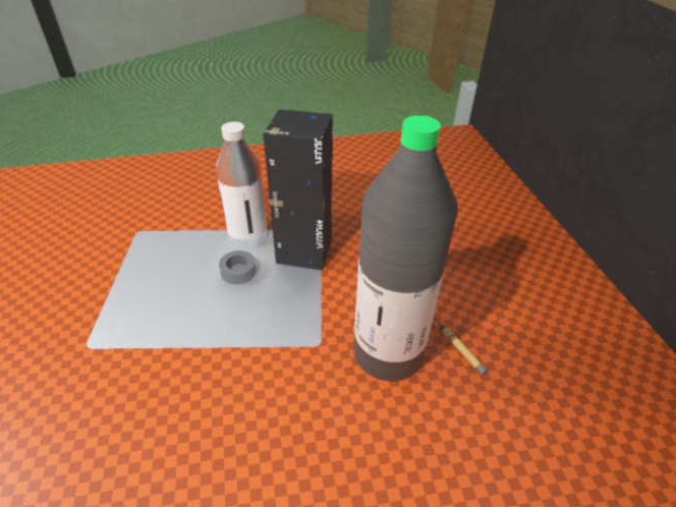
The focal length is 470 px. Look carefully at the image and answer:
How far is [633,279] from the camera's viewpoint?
2.145 ft

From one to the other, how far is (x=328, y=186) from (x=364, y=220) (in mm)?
219

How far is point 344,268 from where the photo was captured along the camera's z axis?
70.7 centimetres

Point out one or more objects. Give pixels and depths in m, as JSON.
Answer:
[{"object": "bottle", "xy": [402, 255], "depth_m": 0.427}, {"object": "box", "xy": [300, 186], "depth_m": 0.606}, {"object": "pen", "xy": [462, 348], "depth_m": 0.591}]

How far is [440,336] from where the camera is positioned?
0.616 meters

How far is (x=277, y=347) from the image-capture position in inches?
23.51

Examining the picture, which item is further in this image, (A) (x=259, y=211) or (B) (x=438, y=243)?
(A) (x=259, y=211)

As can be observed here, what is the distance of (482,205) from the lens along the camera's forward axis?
830 millimetres

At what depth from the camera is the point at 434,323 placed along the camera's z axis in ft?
2.074

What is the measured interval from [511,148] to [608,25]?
0.288 metres

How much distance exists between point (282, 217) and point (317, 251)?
2.90 inches

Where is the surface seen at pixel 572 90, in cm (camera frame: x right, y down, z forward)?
(35.5, -24.7, 72.2)

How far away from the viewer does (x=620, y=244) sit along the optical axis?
0.669 meters

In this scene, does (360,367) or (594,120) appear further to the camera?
(594,120)

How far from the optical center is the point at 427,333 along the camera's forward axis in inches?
20.86

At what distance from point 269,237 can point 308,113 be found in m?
0.229

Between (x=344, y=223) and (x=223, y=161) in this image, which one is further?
(x=344, y=223)

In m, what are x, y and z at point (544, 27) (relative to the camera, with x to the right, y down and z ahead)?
(0.332, -0.364, 0.768)
